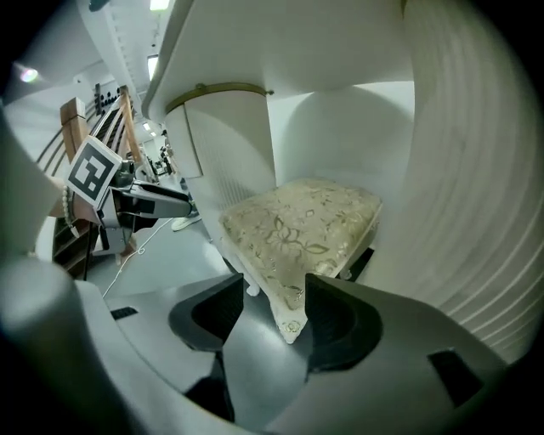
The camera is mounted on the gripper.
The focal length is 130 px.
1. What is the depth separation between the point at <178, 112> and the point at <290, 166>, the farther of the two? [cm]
approx. 46.8 cm
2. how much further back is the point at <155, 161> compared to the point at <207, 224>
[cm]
approx. 246.9 cm
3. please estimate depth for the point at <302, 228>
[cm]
approx. 19.2 cm
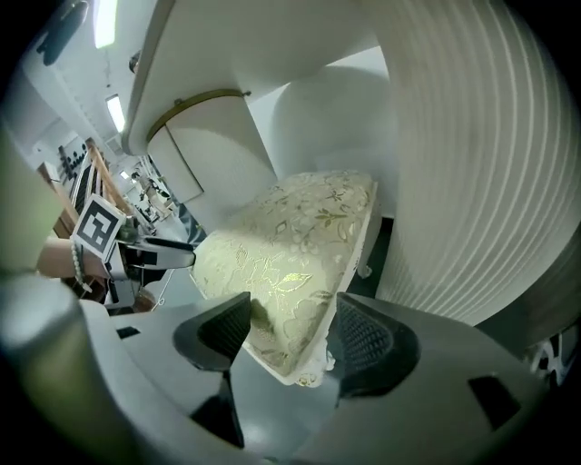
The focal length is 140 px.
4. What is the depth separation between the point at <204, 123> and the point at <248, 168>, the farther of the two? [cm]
approx. 13.4 cm
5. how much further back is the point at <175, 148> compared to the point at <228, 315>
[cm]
approx. 20.8 cm
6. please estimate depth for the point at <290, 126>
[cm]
approx. 56.3 cm
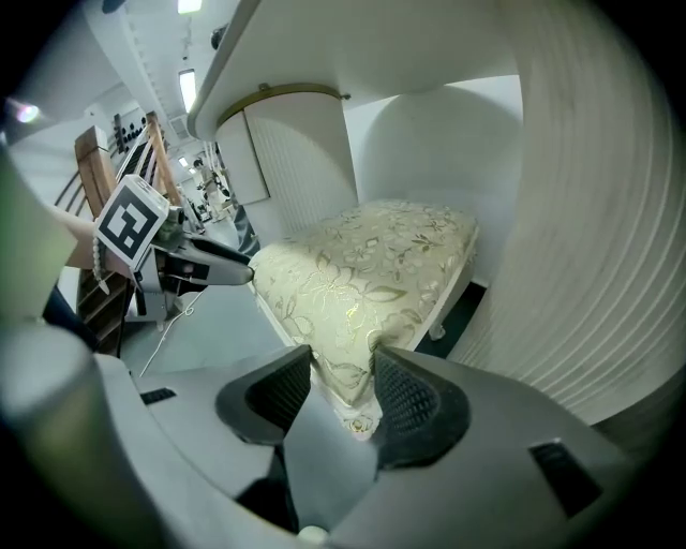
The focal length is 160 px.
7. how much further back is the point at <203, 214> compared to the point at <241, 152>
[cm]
approx. 269.8 cm
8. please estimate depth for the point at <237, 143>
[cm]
approx. 28.3 cm
